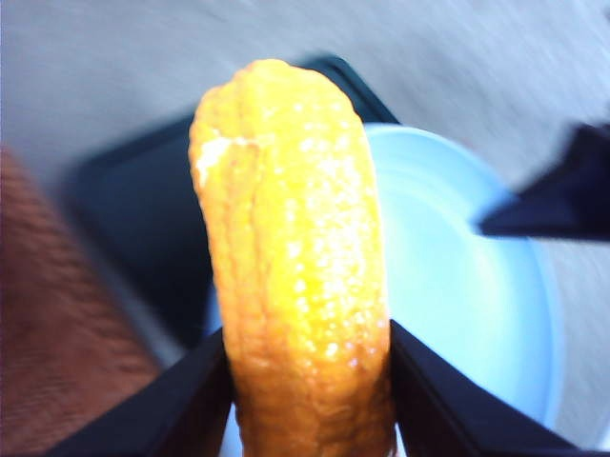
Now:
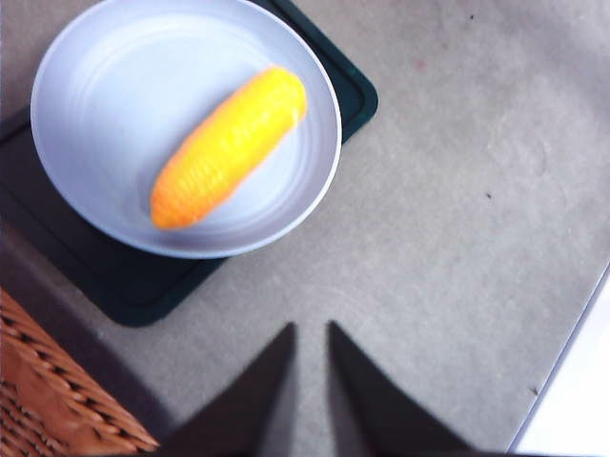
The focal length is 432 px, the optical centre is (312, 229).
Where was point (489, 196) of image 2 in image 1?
hidden
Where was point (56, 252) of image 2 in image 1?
[128, 263]
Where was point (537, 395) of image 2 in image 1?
out of view
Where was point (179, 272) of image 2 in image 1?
hidden
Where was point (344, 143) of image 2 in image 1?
hidden
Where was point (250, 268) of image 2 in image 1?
hidden
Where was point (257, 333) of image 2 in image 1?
hidden
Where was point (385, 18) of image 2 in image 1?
[435, 96]
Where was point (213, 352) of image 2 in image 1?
hidden
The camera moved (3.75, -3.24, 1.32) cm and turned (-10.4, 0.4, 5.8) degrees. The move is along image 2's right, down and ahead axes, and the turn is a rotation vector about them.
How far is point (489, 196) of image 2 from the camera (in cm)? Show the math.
Match in image 1: hidden, so can't triangulate
Estimated depth ≈ 38.7 cm
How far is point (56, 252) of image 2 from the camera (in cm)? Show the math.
Match in image 1: (128, 263)
Lens distortion: small
With the camera's turn undone = (128, 263) rotated by (10.4, -0.4, -5.8) degrees = (125, 203)
Shift in x = 125 - 56 = 69 px
Pixels from centre = 125 - 312 = -187 px
Depth = (focal length · move right - pixels from centre · move ahead) / shift = (432 · 3.75 - (-187) · 1.32) / 69 = (1620 - (-246.84)) / 69 = 1866.84 / 69 = 27.1 cm
